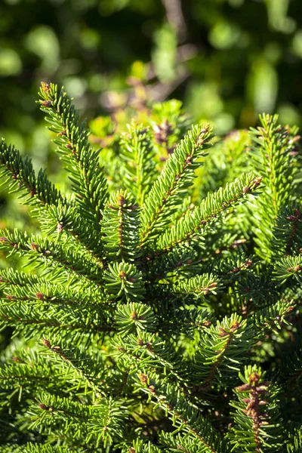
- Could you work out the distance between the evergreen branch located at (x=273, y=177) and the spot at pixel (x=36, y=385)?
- About 8.6 in
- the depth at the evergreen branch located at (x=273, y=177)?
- About 21.0 in
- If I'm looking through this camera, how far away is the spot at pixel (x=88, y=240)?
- About 18.5 in
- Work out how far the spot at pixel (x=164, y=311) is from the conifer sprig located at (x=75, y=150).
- About 4.6 in
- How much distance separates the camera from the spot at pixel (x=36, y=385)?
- About 20.0 in
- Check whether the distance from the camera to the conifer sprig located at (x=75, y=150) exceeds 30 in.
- Nope
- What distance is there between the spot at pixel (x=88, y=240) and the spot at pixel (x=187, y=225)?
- About 2.5 in
